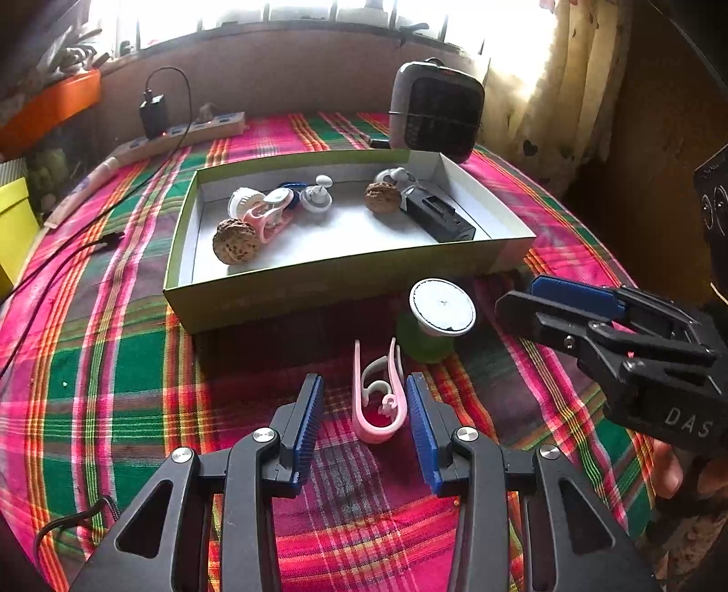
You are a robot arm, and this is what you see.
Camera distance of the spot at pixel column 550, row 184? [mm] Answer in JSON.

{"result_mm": 690}

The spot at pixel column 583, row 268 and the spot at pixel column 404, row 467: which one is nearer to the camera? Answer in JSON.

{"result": "spot at pixel column 404, row 467"}

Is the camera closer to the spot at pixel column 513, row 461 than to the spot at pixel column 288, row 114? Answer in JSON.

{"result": true}

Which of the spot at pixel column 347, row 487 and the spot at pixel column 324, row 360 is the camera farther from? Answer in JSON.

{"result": "spot at pixel column 324, row 360"}

